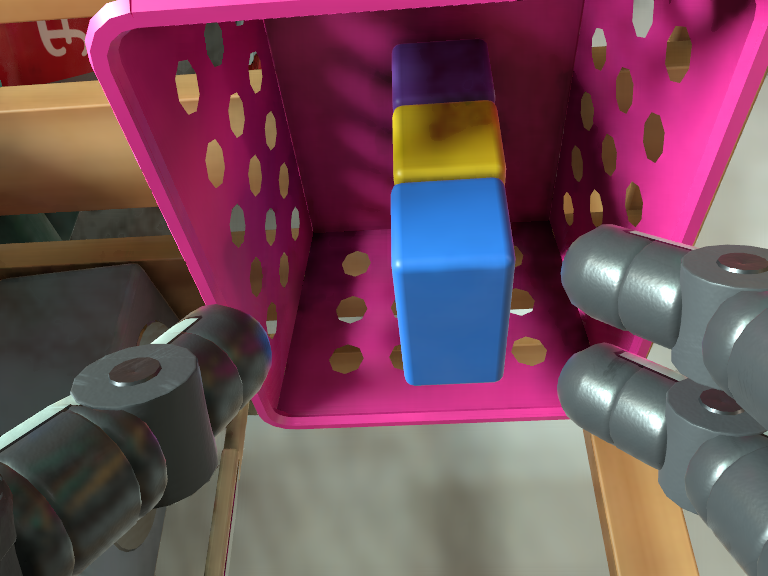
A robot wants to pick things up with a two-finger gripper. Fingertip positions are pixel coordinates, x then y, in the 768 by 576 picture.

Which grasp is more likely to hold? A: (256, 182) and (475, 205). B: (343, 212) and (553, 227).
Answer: B

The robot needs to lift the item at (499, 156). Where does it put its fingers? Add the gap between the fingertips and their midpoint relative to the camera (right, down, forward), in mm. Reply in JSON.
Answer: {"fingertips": [[360, 249], [540, 240]], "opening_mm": 53, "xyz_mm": [19, -13, 208]}

